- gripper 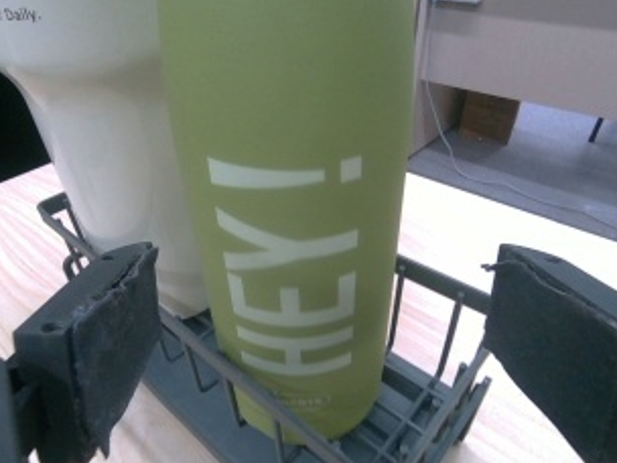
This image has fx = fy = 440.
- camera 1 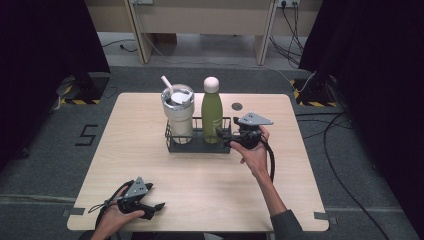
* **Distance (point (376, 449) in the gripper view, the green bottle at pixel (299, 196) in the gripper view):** 5.6 inches.
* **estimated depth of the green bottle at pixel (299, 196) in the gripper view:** 4.3 inches.
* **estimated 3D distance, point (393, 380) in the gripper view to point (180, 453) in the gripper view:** 4.7 inches.
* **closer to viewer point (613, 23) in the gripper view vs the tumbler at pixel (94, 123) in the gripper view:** The tumbler at pixel (94, 123) in the gripper view.
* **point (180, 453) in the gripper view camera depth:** 9.0 inches.
